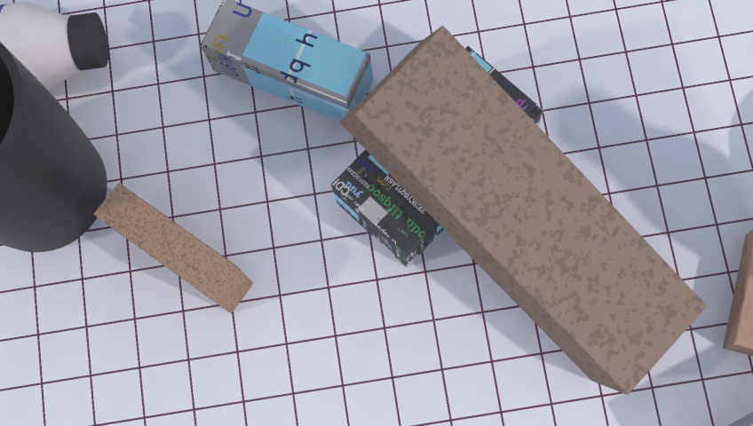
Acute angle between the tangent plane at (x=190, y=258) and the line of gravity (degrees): 90
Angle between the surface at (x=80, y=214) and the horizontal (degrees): 86
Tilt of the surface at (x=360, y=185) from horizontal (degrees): 0
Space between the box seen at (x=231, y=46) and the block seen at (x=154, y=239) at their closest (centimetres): 9
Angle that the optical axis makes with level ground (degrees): 76
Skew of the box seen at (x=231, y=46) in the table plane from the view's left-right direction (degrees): 24
